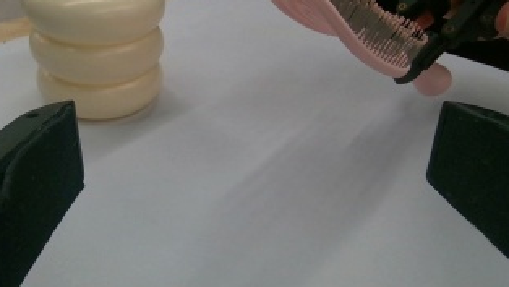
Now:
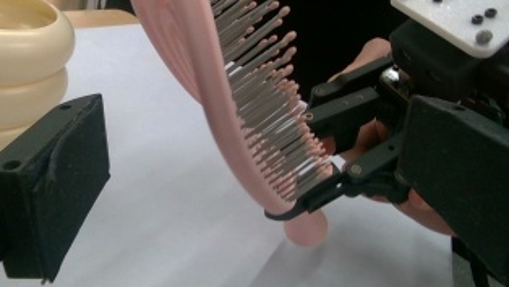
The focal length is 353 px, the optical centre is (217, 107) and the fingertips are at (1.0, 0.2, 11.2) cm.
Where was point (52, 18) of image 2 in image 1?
out of view
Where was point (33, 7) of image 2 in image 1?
out of view
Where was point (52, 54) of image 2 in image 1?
[151, 11]
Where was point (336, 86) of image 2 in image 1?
out of view
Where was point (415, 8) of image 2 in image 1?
out of view
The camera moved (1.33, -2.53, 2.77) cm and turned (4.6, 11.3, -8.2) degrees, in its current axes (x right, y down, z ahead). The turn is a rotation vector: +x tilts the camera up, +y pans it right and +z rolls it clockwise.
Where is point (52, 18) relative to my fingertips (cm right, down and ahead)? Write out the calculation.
In image 1: out of view, so can't triangulate
Depth ~ 24.4 cm
Right of the camera = (x - centre x) * depth / focal length = (52 - 217) * 24.4 / 353 = -11.4 cm
Down from the camera = (y - centre y) * depth / focal length = (18 - 107) * 24.4 / 353 = -6.2 cm
From the fingertips = (right, down, depth) - fingertips = (-11.4, -6.2, 24.4) - (1.0, 0.2, 11.2) = (-12.4, -6.4, 13.2) cm
Between the fingers? no
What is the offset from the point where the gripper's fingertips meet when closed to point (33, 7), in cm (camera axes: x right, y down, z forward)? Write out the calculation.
In image 1: out of view, so can't triangulate
Depth ~ 25.2 cm
Right of the camera = (x - centre x) * depth / focal length = (33 - 217) * 25.2 / 353 = -13.1 cm
Down from the camera = (y - centre y) * depth / focal length = (7 - 107) * 25.2 / 353 = -7.1 cm
From the fingertips = (right, down, depth) - fingertips = (-13.1, -7.1, 25.2) - (1.0, 0.2, 11.2) = (-14.1, -7.3, 14.0) cm
Between the fingers? no
